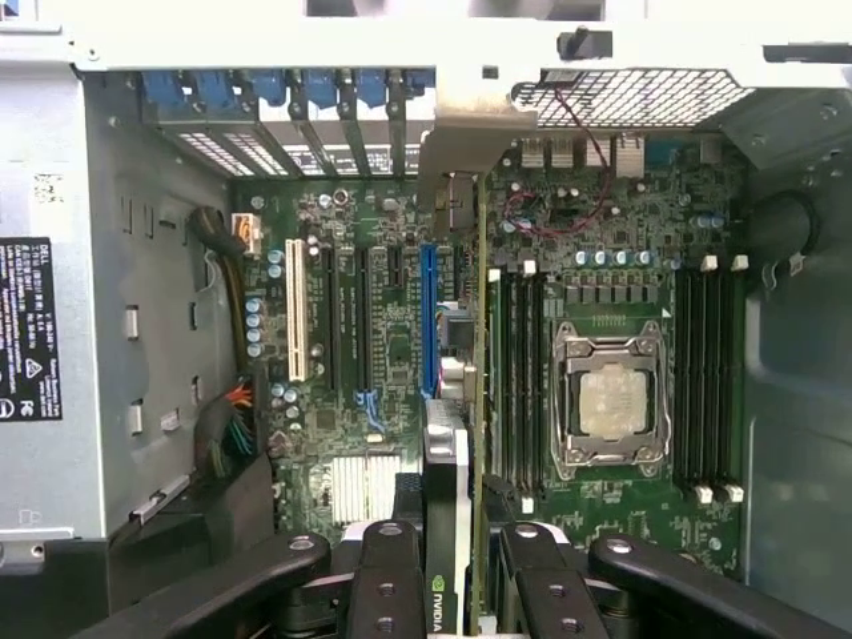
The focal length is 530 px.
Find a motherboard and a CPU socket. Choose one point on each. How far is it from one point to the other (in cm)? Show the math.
Motherboard: at (614, 292), depth ≈ 33.0 cm
CPU socket: at (610, 420), depth ≈ 33.4 cm
Offset across the image ≈ 8.1 cm
Depth offset = 33.4 − 33.0 = 0.4 cm
Straight-line distance = √(offset across the image² + depth offset²) = √(8.1² + 0.4²) = 8.1 cm
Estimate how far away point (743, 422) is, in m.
0.342
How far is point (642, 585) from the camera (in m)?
0.090
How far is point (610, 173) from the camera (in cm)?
30.6
